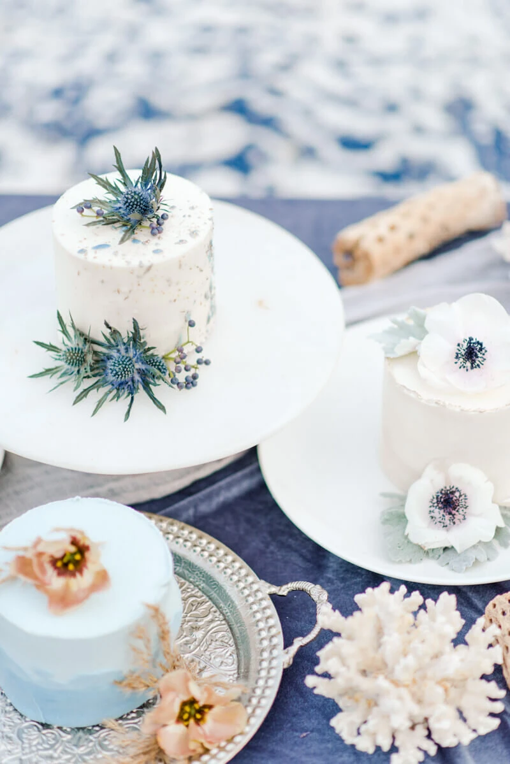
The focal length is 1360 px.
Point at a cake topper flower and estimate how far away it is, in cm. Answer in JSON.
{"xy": [122, 364], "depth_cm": 90.6}
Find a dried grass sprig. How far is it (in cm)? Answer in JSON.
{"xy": [146, 655], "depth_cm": 82.8}
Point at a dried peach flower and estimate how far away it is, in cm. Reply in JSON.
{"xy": [194, 715], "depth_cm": 82.2}
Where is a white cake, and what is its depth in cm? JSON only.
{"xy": [137, 267], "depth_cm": 88.6}
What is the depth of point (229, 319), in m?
0.980
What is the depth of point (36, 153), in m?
1.700
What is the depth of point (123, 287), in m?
0.894
